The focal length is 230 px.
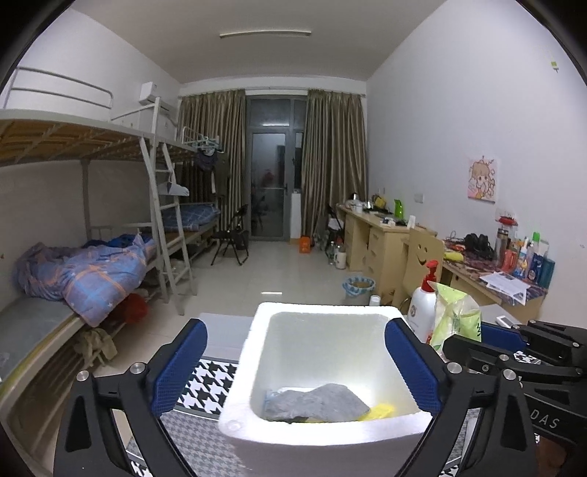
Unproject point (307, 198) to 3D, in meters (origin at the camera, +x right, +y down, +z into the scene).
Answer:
(0.211, -0.945, 3.683)

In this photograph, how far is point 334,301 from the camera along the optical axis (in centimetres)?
207.0

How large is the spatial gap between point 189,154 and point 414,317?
300.6cm

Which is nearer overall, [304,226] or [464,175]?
[464,175]

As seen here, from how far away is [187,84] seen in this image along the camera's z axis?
296.2 cm

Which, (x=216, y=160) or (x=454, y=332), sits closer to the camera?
(x=454, y=332)

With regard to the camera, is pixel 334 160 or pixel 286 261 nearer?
pixel 286 261

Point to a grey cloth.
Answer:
[323,402]

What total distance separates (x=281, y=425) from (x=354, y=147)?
4.011 metres

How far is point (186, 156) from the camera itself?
104.55 inches

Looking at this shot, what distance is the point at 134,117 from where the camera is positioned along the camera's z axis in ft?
6.592

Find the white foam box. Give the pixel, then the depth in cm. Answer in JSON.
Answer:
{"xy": [330, 428], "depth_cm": 11.4}

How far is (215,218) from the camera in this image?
11.049ft

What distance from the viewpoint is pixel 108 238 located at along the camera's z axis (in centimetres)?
177.0

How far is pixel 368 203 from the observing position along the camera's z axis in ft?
9.511

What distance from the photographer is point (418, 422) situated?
108 millimetres

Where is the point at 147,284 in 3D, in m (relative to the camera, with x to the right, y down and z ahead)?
(-1.499, 0.301, 1.923)

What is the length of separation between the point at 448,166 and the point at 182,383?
85.72 inches

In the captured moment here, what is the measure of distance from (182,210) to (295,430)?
3.535m
